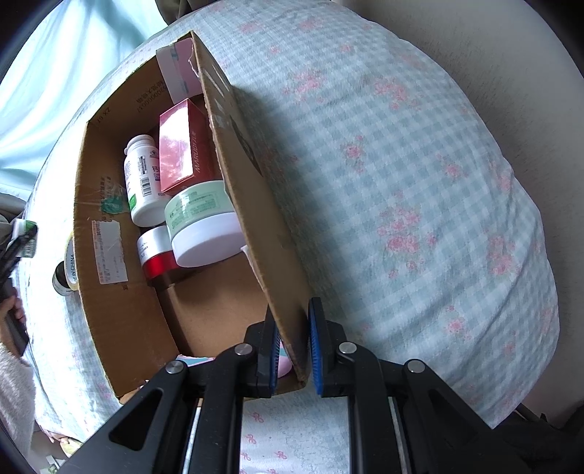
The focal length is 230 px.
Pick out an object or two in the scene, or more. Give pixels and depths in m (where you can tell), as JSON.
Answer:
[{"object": "open cardboard box", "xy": [252, 204]}, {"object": "white pill bottle", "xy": [142, 179], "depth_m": 0.212}, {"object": "red carton", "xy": [181, 146], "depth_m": 0.210}, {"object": "white lid", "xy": [201, 222], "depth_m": 0.165}, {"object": "red-and-silver jar", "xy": [157, 253], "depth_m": 0.202}]

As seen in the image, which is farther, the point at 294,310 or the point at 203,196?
the point at 203,196

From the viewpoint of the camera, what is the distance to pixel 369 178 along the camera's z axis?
0.209 meters

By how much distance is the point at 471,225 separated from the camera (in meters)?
0.183

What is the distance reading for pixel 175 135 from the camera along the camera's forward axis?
8.39 inches

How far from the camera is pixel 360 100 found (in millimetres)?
218

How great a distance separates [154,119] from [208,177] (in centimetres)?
15.8

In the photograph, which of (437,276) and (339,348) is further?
(437,276)

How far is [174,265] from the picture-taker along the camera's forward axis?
20.8 centimetres

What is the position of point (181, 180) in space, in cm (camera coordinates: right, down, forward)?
(-11.6, -7.3, 20.6)

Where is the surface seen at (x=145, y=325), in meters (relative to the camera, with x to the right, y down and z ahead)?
(-0.161, 0.083, 0.198)

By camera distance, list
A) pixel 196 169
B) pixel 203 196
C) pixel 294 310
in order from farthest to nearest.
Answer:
pixel 196 169 → pixel 203 196 → pixel 294 310

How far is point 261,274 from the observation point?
9.4cm

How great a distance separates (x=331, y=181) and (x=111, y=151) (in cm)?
30.8

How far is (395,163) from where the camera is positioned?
20.5 centimetres

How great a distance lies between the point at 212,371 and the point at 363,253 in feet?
0.573

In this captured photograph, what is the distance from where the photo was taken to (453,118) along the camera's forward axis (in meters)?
0.192

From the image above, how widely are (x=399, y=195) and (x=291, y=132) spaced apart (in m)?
0.135
